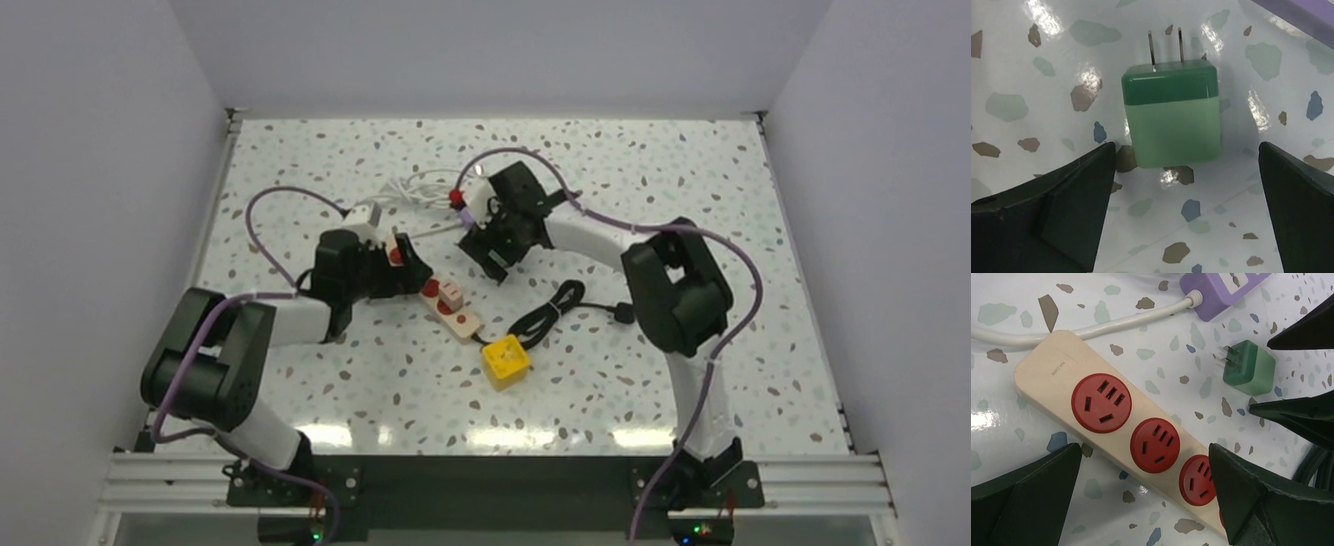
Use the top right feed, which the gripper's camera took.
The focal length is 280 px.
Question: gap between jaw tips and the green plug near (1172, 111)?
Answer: approx. 0.036 m

